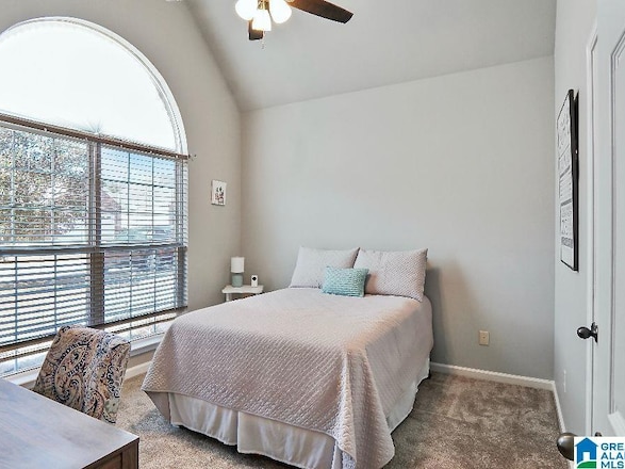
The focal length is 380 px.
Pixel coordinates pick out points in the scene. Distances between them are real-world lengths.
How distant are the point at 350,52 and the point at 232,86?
4.75 ft

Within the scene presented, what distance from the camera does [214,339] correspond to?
7.22 ft

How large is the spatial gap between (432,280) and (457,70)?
1.86m

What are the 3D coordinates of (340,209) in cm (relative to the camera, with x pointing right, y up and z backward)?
(29, 26, -389)

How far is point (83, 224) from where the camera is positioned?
2912 mm

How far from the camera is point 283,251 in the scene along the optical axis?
166 inches

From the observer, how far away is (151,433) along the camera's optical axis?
233 centimetres

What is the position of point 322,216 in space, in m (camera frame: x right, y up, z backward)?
(0.10, 0.19, -3.99)

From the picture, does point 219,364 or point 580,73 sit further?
point 219,364

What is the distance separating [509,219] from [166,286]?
3127 millimetres

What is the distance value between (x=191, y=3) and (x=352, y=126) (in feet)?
6.27

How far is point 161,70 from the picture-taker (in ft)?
11.3

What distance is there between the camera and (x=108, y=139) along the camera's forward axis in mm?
3018

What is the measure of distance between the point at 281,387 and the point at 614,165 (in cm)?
170

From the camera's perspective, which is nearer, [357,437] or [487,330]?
[357,437]

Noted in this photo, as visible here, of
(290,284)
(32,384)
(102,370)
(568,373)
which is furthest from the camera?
(290,284)

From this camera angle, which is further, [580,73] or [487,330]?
[487,330]

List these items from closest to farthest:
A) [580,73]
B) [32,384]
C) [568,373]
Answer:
[580,73]
[568,373]
[32,384]

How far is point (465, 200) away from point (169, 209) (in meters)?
2.72

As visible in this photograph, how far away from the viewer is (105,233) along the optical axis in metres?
3.09

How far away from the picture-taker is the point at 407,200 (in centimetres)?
354

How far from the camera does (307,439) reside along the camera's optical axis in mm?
1919

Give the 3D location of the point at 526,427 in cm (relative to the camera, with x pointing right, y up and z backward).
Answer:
(136, -123, -239)
